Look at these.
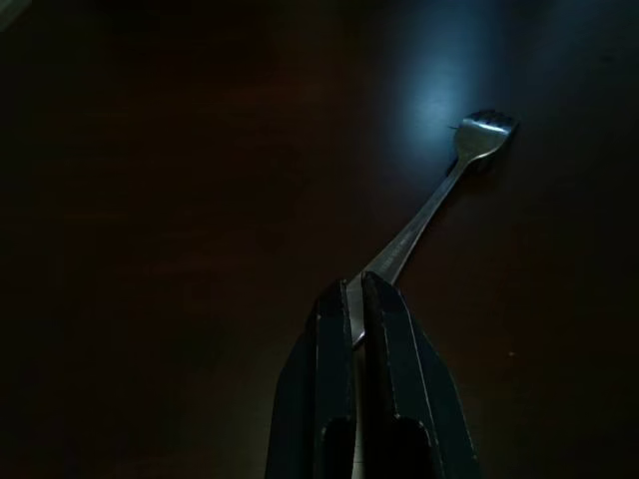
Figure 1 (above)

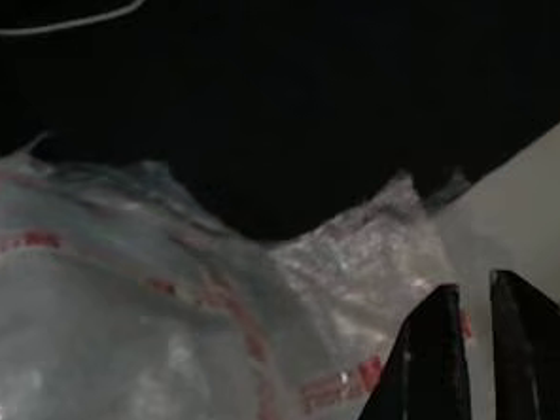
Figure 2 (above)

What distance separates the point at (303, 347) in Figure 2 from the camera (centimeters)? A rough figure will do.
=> Around 82 cm.
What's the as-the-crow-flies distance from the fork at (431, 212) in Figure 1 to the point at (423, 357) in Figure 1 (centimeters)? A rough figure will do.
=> Approximately 8 cm.
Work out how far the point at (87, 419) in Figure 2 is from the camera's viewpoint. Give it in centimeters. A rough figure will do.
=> Its depth is about 55 cm.
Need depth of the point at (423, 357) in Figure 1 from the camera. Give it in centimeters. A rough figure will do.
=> It's roughly 8 cm from the lens.
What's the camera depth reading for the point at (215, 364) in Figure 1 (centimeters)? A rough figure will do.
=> The depth is 12 cm.
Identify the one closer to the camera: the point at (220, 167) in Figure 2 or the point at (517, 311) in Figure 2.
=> the point at (517, 311) in Figure 2
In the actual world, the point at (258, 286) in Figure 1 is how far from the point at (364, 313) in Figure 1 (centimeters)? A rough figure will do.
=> Close to 5 cm.
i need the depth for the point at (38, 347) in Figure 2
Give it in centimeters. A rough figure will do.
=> 55 cm.
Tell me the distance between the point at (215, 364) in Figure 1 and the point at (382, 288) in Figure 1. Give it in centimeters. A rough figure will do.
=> Looks like 6 cm.
